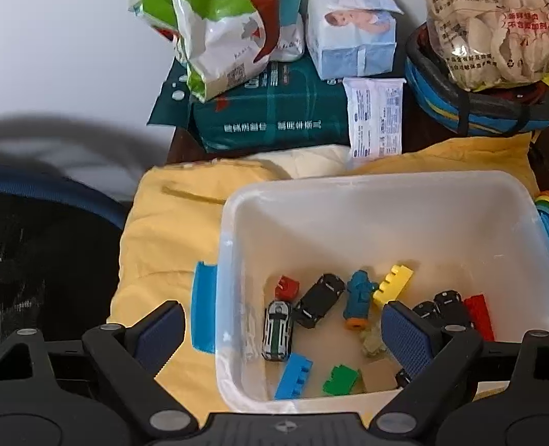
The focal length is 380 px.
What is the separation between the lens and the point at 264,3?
417 millimetres

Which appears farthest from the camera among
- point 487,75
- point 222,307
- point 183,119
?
point 183,119

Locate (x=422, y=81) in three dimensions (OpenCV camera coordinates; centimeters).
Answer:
(20.8, -20.0, 48.7)

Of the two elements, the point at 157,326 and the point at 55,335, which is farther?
the point at 55,335

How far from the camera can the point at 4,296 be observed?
556 mm

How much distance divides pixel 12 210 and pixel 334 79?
2.393ft

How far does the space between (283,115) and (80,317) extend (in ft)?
1.702

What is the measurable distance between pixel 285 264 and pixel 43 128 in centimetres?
73.1

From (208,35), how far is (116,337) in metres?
0.423

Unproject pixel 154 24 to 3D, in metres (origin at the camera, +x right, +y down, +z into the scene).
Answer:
(-0.174, -0.285, 0.480)

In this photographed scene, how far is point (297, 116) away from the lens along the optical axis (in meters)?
0.510

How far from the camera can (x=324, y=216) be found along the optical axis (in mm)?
348

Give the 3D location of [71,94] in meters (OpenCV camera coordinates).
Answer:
(-0.436, -0.274, 0.707)

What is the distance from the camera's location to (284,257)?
1.296 ft

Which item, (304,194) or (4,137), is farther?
(4,137)

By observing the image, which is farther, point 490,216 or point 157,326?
point 490,216

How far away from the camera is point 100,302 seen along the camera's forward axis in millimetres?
696

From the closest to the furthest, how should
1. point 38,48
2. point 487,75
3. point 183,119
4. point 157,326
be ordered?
1. point 157,326
2. point 487,75
3. point 183,119
4. point 38,48

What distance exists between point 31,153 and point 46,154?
1.96 inches

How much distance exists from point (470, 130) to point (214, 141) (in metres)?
0.371

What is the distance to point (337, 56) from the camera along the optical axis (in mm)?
456

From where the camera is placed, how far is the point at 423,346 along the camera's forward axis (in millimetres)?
107

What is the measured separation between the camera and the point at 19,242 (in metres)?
0.723
